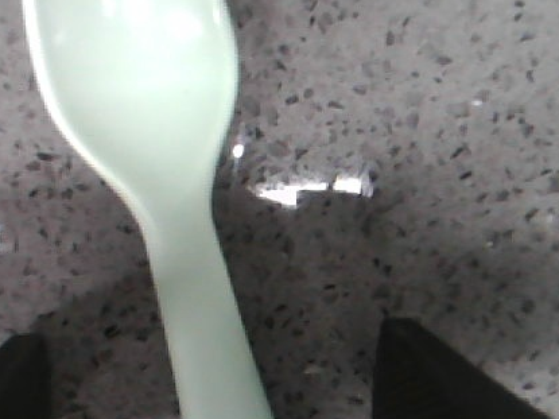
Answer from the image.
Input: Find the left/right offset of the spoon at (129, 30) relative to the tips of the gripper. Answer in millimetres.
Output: 13 mm left.
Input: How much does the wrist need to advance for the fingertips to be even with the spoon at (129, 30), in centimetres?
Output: 1.2 cm.
